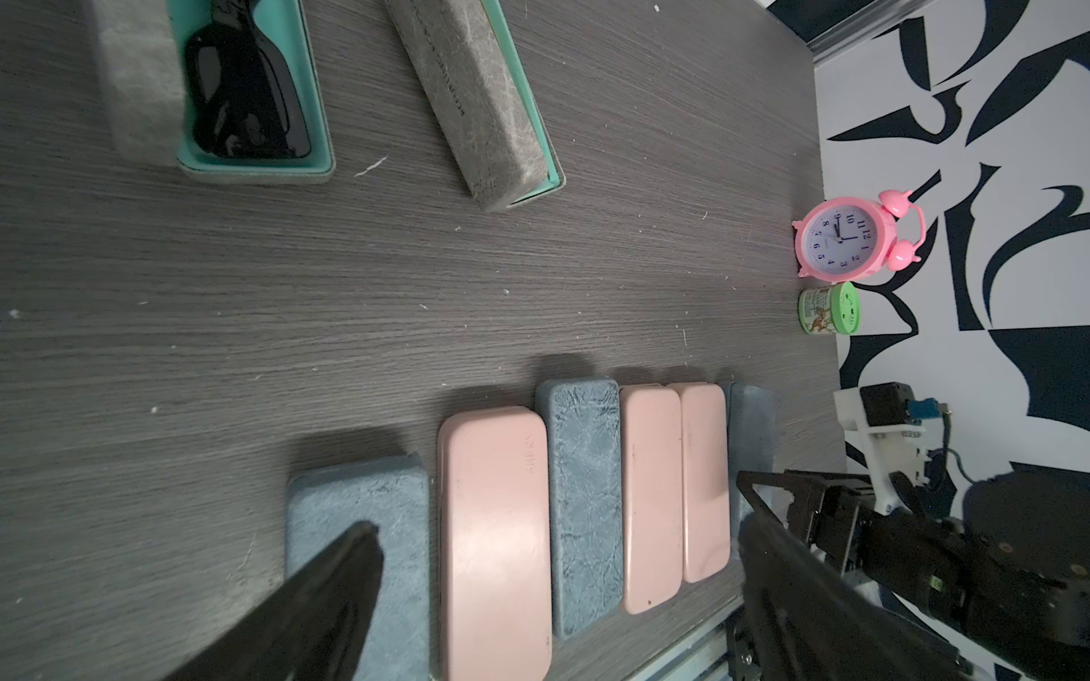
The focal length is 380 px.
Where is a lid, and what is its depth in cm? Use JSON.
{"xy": [846, 296], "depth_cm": 51.4}
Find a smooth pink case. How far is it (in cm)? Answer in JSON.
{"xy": [494, 462], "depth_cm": 23.1}
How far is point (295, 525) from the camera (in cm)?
17.3
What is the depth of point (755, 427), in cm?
40.0
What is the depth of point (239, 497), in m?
0.19
